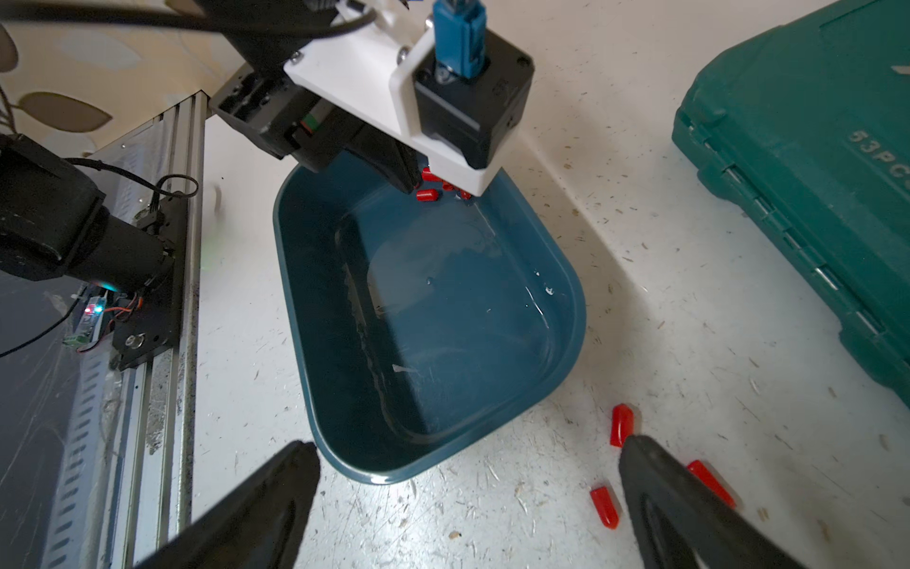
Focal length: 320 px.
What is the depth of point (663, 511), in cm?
7.7
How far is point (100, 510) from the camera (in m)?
0.260
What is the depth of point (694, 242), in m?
0.224
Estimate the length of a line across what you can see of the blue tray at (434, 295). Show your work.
Physical size ≈ 17.6 cm
Edge pixels: (292, 332), (577, 278)
Size in pixels = sqrt((577 - 292)^2 + (332 - 278)^2) = 290 px
